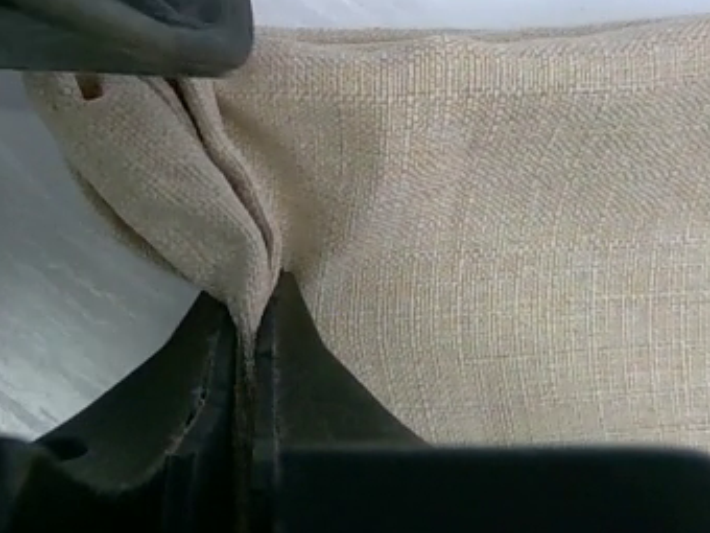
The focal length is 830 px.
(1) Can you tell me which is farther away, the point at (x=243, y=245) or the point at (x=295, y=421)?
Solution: The point at (x=243, y=245)
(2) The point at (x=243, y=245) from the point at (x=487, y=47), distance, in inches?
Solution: Approximately 2.3 in
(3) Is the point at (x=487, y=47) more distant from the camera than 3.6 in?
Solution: Yes
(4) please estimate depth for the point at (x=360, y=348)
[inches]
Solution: Approximately 6.0 in
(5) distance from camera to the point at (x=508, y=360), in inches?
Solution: Approximately 6.2 in
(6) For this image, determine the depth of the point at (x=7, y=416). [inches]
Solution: Approximately 5.8 in
